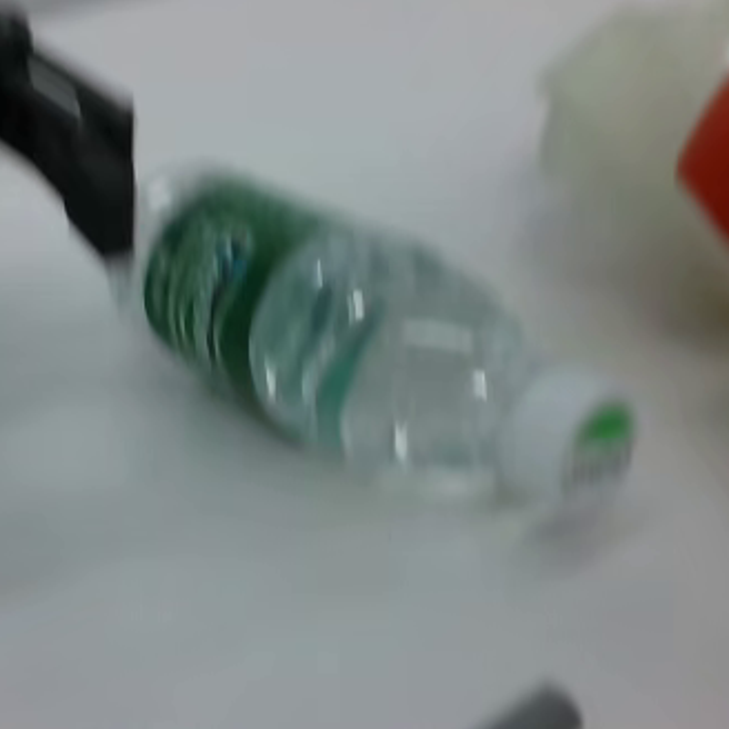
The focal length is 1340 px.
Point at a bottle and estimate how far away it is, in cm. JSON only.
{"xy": [338, 325], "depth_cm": 35.3}
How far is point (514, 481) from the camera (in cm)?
33.4
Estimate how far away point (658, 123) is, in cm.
46.4
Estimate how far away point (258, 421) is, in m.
0.411
